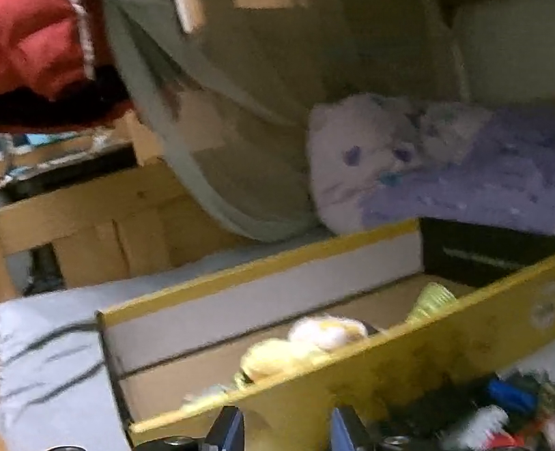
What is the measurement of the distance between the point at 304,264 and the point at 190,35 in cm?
58.4

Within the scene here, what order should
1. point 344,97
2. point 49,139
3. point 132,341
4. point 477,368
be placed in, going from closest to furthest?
1. point 477,368
2. point 132,341
3. point 344,97
4. point 49,139

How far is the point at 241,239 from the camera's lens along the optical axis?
42.64 inches

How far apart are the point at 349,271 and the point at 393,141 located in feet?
1.480

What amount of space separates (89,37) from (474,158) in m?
0.879

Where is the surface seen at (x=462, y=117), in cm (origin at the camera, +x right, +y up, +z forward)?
(48.2, 29.7, 126.8)

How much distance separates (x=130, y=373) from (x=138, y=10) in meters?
0.627

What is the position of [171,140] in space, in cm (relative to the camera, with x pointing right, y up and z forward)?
(-19.7, 16.2, 93.2)

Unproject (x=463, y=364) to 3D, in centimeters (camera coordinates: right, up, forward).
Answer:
(17.5, -12.6, 44.3)

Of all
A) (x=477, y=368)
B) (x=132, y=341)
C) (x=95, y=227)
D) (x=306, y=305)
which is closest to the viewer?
(x=477, y=368)

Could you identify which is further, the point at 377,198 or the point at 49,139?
the point at 49,139

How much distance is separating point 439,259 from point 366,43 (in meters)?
0.746

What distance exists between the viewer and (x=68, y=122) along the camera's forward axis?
91.7cm

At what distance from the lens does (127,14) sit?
0.842m

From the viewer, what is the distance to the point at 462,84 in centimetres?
156.3

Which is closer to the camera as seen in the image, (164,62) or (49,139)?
(164,62)

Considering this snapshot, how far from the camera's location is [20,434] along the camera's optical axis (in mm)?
504

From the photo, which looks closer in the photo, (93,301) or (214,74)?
(93,301)

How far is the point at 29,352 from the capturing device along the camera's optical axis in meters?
0.680

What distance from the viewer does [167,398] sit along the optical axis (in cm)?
56.9

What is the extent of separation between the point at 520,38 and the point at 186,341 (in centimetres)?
135.0

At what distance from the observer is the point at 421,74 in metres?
1.441

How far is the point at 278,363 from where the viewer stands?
38.6cm
